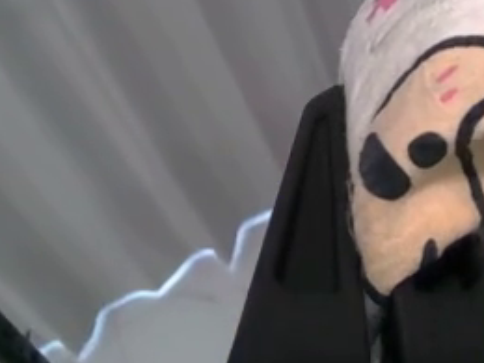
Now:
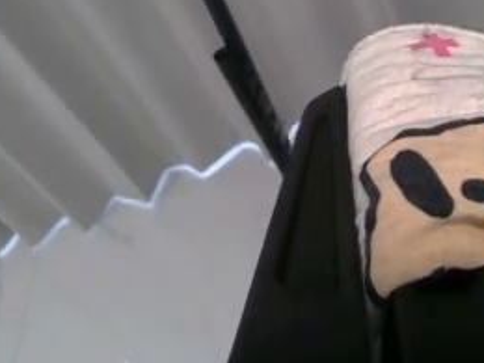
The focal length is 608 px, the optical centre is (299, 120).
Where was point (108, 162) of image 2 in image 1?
out of view
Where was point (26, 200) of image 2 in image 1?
out of view
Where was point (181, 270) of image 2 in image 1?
out of view
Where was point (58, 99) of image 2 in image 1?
out of view
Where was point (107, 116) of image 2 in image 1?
out of view
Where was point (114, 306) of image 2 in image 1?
out of view
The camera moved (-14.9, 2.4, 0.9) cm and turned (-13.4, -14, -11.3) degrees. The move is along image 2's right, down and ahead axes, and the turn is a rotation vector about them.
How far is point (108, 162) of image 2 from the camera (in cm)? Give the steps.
Same point in image 1: out of view, so can't triangulate
Estimated depth ≈ 153.2 cm
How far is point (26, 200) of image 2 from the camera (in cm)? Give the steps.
Same point in image 1: out of view, so can't triangulate
Estimated depth ≈ 157.5 cm
